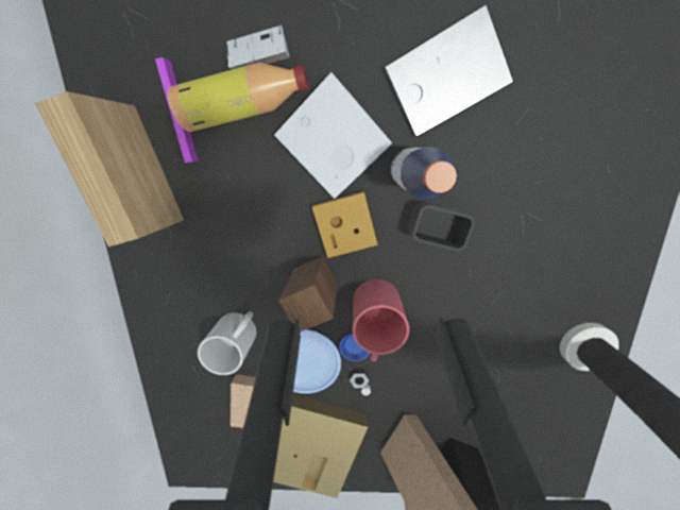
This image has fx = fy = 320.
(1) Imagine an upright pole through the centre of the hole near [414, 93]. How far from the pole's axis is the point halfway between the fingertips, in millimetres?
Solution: 169 mm
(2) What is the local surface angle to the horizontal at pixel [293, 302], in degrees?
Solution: 1°
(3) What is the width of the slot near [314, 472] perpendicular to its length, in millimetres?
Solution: 32 mm
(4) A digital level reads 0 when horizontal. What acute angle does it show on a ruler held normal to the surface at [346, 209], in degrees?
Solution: 90°
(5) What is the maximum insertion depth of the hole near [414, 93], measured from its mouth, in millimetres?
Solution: 9 mm
